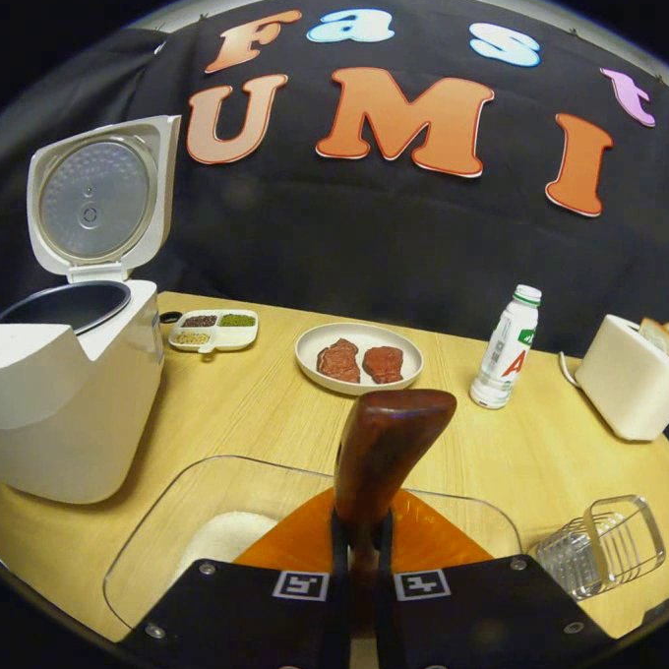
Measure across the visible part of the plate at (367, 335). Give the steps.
True span ≈ 20.9 cm
Edges: (296, 359), (422, 359)
Span in the image = 422 - 296 = 126 px
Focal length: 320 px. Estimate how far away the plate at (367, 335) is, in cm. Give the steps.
Distance = focal length · true span / span in the image = 320 · 20.9 / 126 = 53.1 cm
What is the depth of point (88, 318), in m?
0.299
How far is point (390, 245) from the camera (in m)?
0.676
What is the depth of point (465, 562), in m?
0.073
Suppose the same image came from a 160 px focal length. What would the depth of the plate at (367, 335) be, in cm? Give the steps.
Distance = focal length · true span / span in the image = 160 · 20.9 / 126 = 26.5 cm
